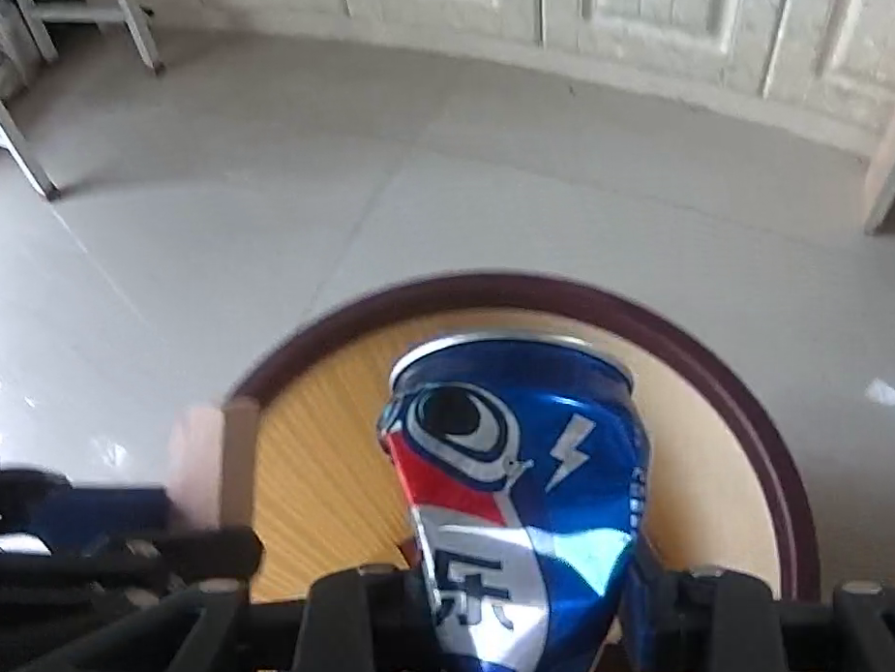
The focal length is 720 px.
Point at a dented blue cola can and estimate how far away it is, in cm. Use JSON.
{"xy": [517, 444], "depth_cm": 10.9}
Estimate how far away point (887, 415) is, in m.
0.807
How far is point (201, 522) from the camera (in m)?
0.178
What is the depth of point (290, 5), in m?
1.110
